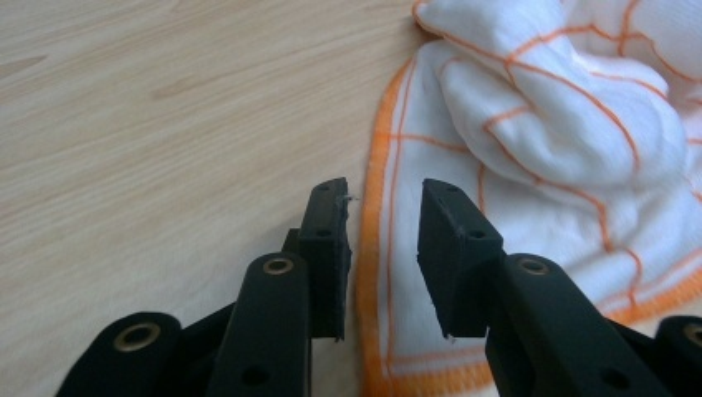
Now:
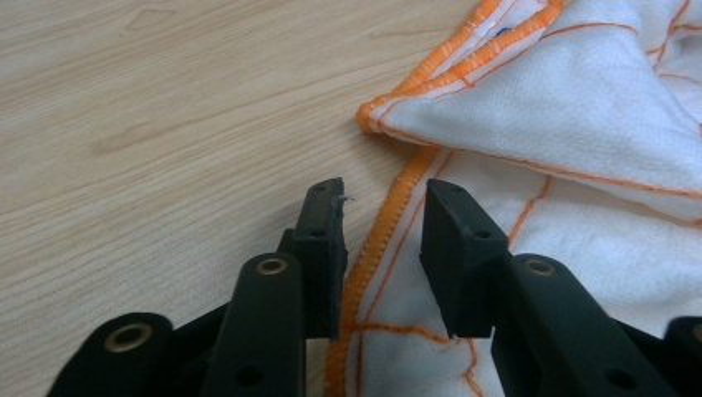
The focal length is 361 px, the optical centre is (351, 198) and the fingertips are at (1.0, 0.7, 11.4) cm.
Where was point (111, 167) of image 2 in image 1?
[168, 107]
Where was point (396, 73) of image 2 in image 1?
[387, 34]
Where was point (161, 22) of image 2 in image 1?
[199, 5]
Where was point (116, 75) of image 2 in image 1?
[167, 44]
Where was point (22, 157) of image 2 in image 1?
[100, 103]
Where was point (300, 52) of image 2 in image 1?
[310, 22]
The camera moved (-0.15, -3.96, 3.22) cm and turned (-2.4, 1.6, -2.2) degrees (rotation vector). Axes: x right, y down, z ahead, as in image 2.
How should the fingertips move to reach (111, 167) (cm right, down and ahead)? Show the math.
Match in image 1: (168, 107)
Lens distortion: small
Without the rotation = (168, 107) rotated by (2.4, -1.6, 2.2) degrees = (157, 82)
Disparity in y = 82 - 167 = -85 px
Pixels from centre = 82 - 198 = -116 px
Depth = (focal length * move down - pixels from centre * move ahead) / disparity = (361 * (-3.96) - (-116) * 3.22) / (-85) = (-1429.56 - (-373.52)) / (-85) = -1056.04 / (-85) = 12.4 cm
Right of the camera = (x - centre x) * depth / focal length = (111 - 351) * 12.4 / 361 = -8.2 cm
Down from the camera = (y - centre y) * depth / focal length = (167 - 198) * 12.4 / 361 = -1.1 cm
Offset = (right, down, depth) - fingertips = (-8.2, -1.1, 12.4) - (1.0, 0.7, 11.4) = (-9.2, -1.8, 1.0) cm
If I closed now, would that point be between the fingertips? no
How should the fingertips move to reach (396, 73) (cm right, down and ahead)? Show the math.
Match in image 1: (387, 34)
Lens distortion: small
Without the rotation = (387, 34) rotated by (2.4, -1.6, 2.2) degrees = (384, 17)
Disparity in y = 17 - 73 = -56 px
Pixels from centre = 17 - 198 = -181 px
Depth = (focal length * move down - pixels from centre * move ahead) / disparity = (361 * (-3.96) - (-181) * 3.22) / (-56) = (-1429.56 - (-582.82)) / (-56) = -846.74 / (-56) = 15.1 cm
Right of the camera = (x - centre x) * depth / focal length = (396 - 351) * 15.1 / 361 = 1.9 cm
Down from the camera = (y - centre y) * depth / focal length = (73 - 198) * 15.1 / 361 = -5.2 cm
Offset = (right, down, depth) - fingertips = (1.9, -5.2, 15.1) - (1.0, 0.7, 11.4) = (0.9, -5.9, 3.7) cm
If I closed now, would that point be between the fingertips? no
